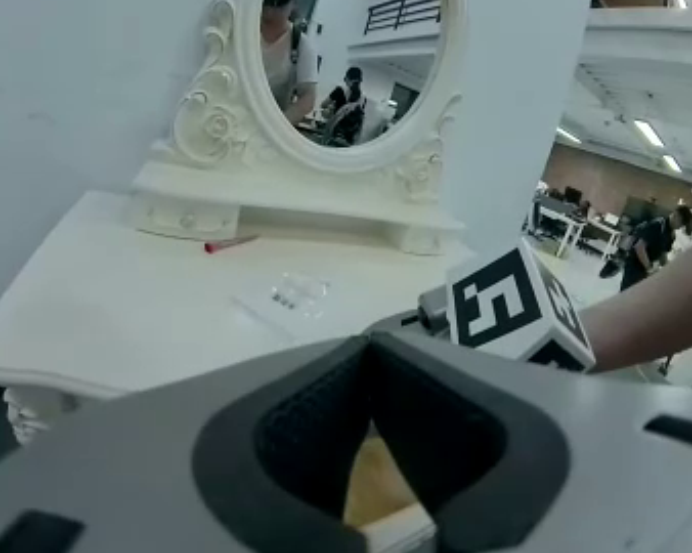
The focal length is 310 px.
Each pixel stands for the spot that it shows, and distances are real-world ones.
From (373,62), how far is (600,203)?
5.33 metres

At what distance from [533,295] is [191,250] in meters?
0.49

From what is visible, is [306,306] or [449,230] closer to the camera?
[306,306]

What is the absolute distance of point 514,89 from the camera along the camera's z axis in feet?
2.45

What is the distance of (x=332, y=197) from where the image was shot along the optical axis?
2.145ft

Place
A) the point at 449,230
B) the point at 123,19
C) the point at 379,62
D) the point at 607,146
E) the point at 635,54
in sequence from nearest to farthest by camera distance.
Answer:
the point at 123,19 → the point at 379,62 → the point at 449,230 → the point at 635,54 → the point at 607,146

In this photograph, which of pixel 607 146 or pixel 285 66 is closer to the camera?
pixel 285 66

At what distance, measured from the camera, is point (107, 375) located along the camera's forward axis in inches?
10.56

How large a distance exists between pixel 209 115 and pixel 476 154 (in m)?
0.72

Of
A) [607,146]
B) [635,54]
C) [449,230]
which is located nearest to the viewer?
[449,230]

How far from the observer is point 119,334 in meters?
0.31

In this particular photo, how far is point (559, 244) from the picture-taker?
438.0 cm

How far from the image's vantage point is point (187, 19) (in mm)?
416

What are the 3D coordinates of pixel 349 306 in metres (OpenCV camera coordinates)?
(0.005, 0.047, 0.497)

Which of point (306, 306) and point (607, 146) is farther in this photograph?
point (607, 146)

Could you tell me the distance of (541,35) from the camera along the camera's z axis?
678 mm

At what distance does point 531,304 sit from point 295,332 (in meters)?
0.31

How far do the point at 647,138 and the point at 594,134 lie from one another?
80.9cm

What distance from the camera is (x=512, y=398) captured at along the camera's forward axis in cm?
7.2

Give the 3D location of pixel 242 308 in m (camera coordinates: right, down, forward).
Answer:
(-0.138, 0.046, 0.421)

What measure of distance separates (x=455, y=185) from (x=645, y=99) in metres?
4.14

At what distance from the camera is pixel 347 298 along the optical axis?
1.695 ft

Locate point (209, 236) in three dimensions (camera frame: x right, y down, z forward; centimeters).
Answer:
(-23.8, -6.1, 52.3)
